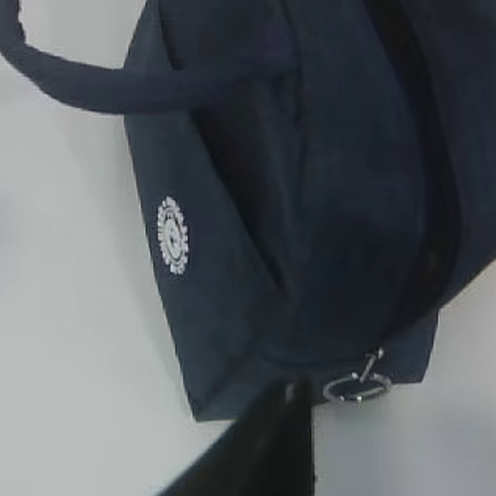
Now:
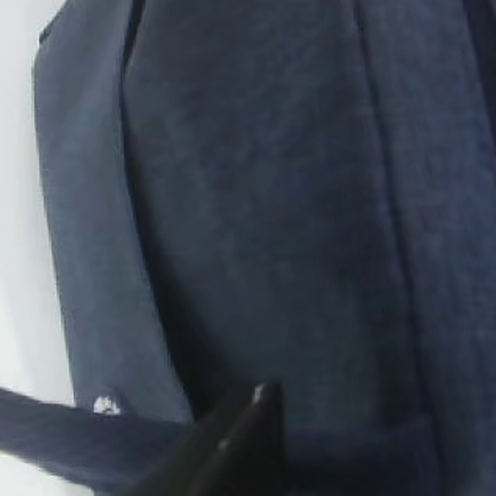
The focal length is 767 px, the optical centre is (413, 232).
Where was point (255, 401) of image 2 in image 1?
on the gripper
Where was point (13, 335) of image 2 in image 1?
[117, 171]
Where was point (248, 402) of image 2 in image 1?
on the gripper
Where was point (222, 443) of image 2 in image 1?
on the gripper
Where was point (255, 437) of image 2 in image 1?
on the gripper
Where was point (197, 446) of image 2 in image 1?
on the gripper
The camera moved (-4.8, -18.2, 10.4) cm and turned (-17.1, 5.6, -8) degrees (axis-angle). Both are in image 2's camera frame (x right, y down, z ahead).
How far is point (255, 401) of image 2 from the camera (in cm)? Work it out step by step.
Match in image 1: it moves with the camera, so can't triangulate
Depth by eye ~ 10.6 cm
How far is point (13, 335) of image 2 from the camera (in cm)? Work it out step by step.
Match in image 1: (117, 171)
Lens distortion: small
Without the rotation = (117, 171) rotated by (17.1, -5.6, 8) degrees = (28, -134)
Disparity in y = -134 - 335 = -469 px
Pixels from centre = -134 - 232 = -366 px
Depth = (focal length * move down - pixels from centre * move ahead) / disparity = (767 * (-18.2) - (-366) * 10.4) / (-469) = (-13959.4 - (-3806.4)) / (-469) = -10153 / (-469) = 21.6 cm
